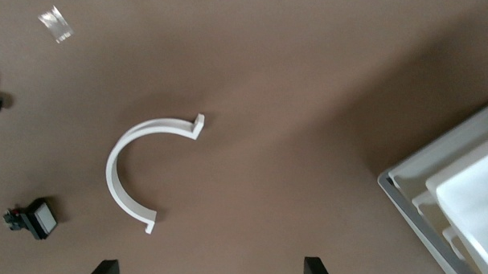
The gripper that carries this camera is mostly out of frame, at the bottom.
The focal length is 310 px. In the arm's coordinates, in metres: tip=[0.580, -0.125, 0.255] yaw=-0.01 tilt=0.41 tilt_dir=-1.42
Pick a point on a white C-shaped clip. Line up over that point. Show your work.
White C-shaped clip: pixel (113, 172)
Spot straight below the gripper: (209, 98)
Gap right in the image ≈ -0.135 m
Gap up in the image ≈ -0.094 m
Image right, in the arm's axes = (cos(yaw), sin(yaw)) = (cos(-0.01), sin(-0.01)) = (1.000, -0.010)
Image up, in the arm's axes = (-sin(yaw), cos(yaw)) = (0.010, 1.000)
Move = gap right × image right + gap up × image up = -0.135 × (1.000, -0.010) + (-0.094) × (0.010, 1.000) = (-0.136, -0.093) m
Target = tip + move = (0.580, -0.125) + (-0.136, -0.093) = (0.444, -0.218) m
Distance to move = √((-0.136)² + (-0.093)²) = 0.165 m
Lined up already (within 0.02 m)? 0.165 ≥ 0.02, so no
